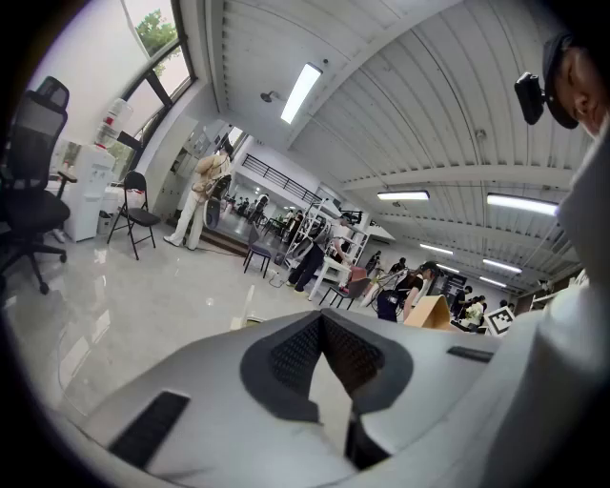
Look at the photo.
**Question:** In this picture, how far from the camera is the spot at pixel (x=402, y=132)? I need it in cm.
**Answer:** ~150.5 centimeters

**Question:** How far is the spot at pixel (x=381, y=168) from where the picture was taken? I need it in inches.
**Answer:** ~99.5 inches

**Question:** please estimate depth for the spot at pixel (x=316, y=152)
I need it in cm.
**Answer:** ~301.2 centimeters

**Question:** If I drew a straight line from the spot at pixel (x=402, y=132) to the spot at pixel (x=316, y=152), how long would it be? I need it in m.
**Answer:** ~1.962 meters

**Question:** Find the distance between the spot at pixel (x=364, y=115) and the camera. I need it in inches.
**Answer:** ~61.5 inches

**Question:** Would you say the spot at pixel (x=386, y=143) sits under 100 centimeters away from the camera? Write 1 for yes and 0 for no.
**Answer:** 0

